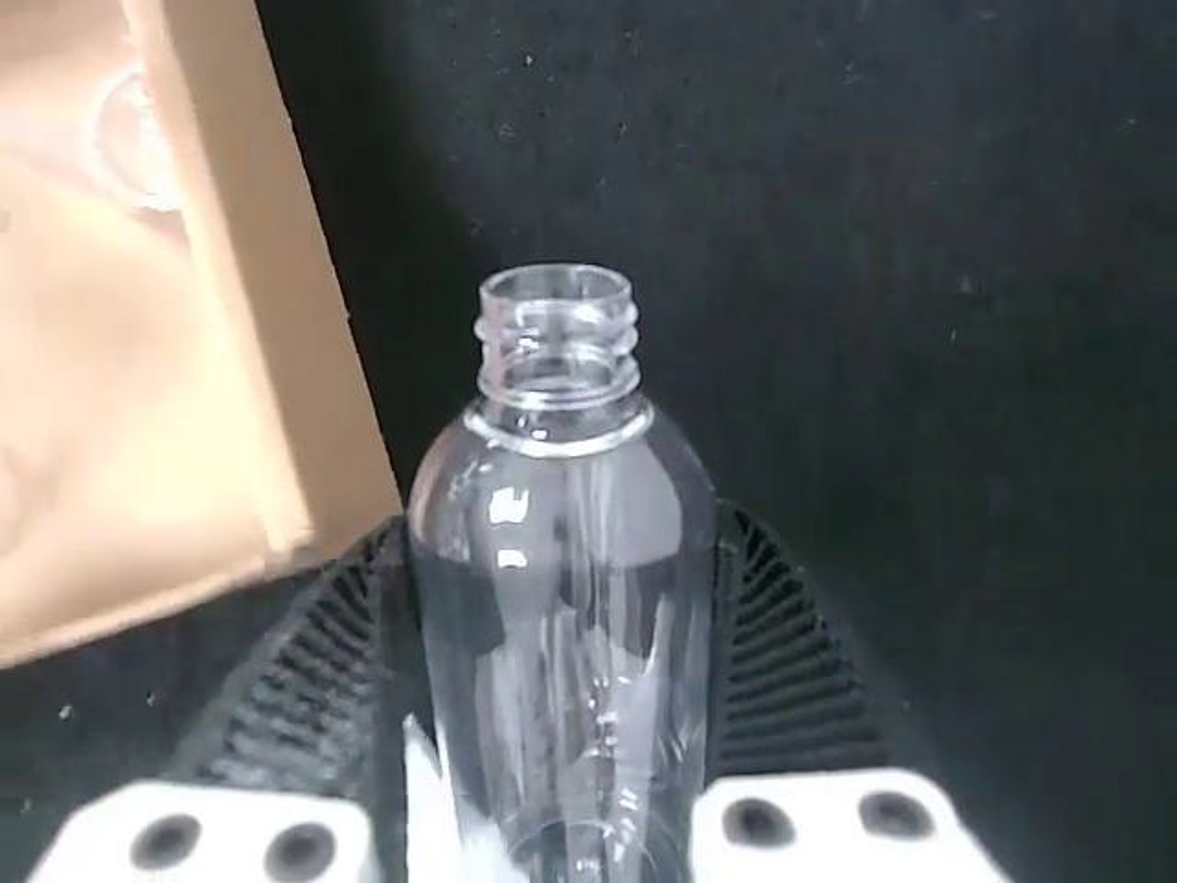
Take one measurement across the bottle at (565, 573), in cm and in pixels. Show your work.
Physical span ≈ 4.1 cm
Endpoints: (416, 573), (712, 573)
Apparent span = 712 - 416 = 296 px
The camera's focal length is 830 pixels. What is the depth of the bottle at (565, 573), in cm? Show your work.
Distance = focal length * physical span / apparent span = 830 * 4.1 / 296 = 11.5 cm
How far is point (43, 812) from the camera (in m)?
0.187
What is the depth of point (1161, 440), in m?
0.161
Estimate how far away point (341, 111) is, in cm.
19.1
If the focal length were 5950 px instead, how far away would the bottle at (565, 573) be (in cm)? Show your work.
Distance = focal length * physical span / apparent span = 5950 * 4.1 / 296 = 82.4 cm
